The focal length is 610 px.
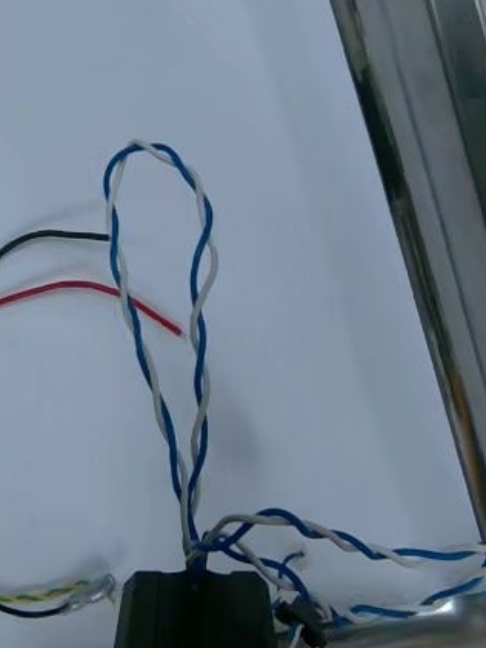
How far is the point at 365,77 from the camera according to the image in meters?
0.166

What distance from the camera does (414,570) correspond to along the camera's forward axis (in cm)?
20.3

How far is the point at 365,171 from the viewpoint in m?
0.173

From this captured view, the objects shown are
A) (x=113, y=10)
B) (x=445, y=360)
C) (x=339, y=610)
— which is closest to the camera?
(x=113, y=10)

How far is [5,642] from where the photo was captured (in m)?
0.214

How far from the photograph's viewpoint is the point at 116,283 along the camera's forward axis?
7.17 inches

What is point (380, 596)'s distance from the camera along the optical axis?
0.676 feet

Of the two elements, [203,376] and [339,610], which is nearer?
[203,376]

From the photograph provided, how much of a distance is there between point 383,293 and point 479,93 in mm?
61

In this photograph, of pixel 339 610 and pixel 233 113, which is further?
pixel 339 610

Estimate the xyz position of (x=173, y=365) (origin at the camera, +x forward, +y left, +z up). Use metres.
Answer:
(0.188, 0.022, -0.013)

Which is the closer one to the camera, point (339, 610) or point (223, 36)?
point (223, 36)

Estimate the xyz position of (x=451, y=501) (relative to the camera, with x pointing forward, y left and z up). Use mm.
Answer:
(197, -65, -55)

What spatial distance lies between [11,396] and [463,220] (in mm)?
143

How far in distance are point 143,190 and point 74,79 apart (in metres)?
0.037

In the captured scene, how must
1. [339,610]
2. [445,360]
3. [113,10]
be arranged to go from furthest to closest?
[339,610] > [445,360] > [113,10]

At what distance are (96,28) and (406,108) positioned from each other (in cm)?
8.8

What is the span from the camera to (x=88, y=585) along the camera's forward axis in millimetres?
208

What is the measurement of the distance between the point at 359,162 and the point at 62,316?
0.099 meters

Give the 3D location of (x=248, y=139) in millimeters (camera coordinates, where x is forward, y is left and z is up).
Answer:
(171, -1, 52)

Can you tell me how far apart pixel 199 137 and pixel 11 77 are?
0.057 meters

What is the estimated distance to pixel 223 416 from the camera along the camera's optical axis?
19.2 cm

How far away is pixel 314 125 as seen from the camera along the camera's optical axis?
170 millimetres
